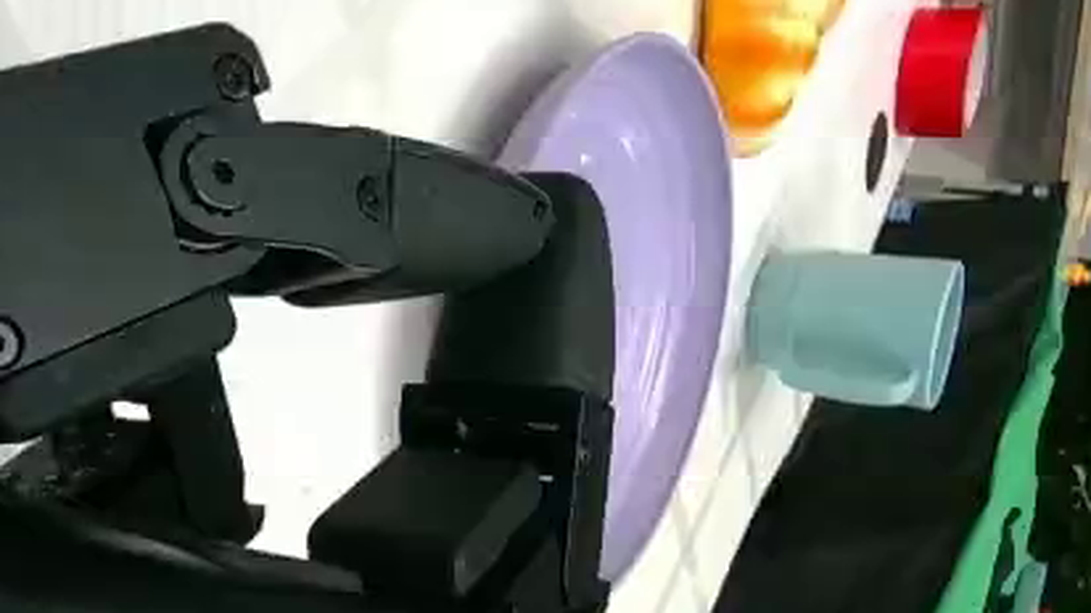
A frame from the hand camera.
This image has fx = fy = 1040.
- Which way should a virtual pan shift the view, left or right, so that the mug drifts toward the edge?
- left
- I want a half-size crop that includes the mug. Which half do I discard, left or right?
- left
